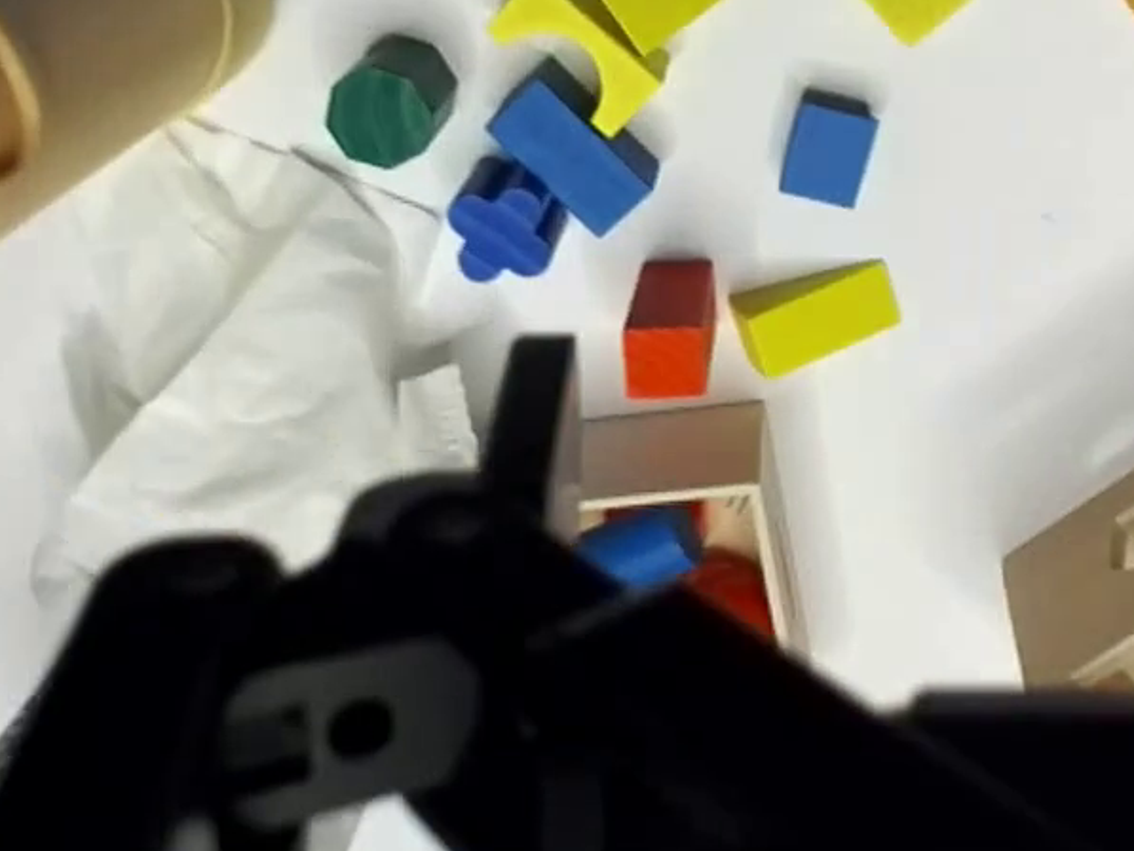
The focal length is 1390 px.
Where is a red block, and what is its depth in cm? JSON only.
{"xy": [671, 321], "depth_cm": 50.8}
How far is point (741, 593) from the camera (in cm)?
53.0
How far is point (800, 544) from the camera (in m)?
0.600
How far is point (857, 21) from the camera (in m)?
0.509
